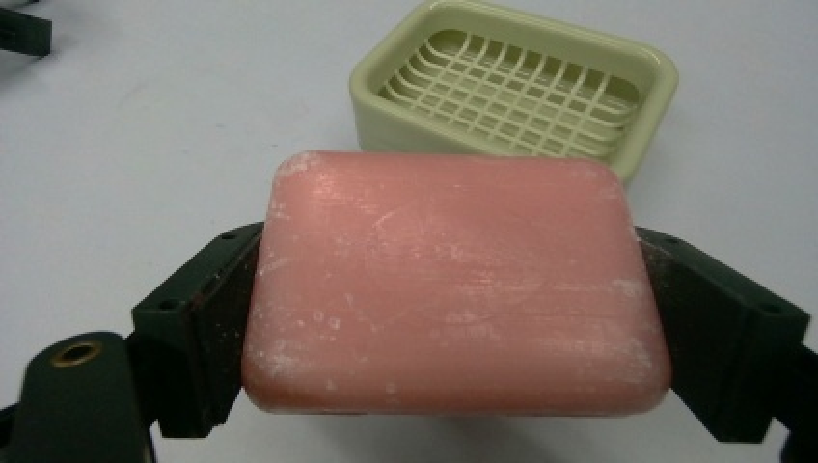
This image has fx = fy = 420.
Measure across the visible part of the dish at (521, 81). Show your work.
True size: about 12.7 cm
Opposite edges: (355, 66), (665, 107)
Apparent size = sqrt((665 - 355)^2 + (107 - 66)^2) = 313 px
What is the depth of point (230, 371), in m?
0.074
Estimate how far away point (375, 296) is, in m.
0.072
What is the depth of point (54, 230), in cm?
19.3
